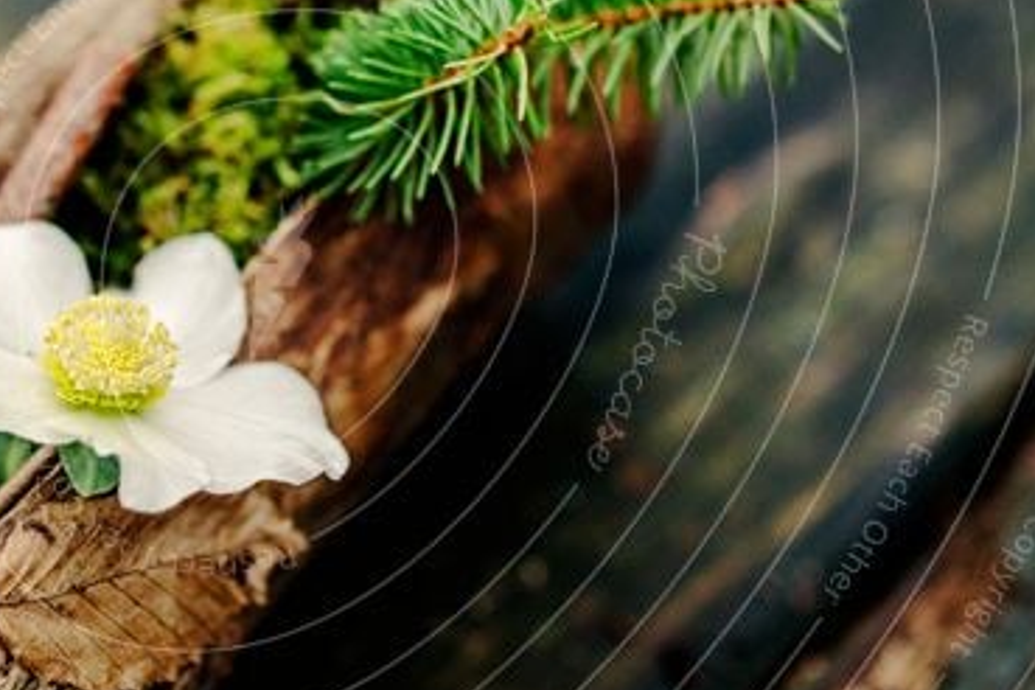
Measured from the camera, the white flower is 26 centimeters away.
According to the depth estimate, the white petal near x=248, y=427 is 26 centimeters from the camera.
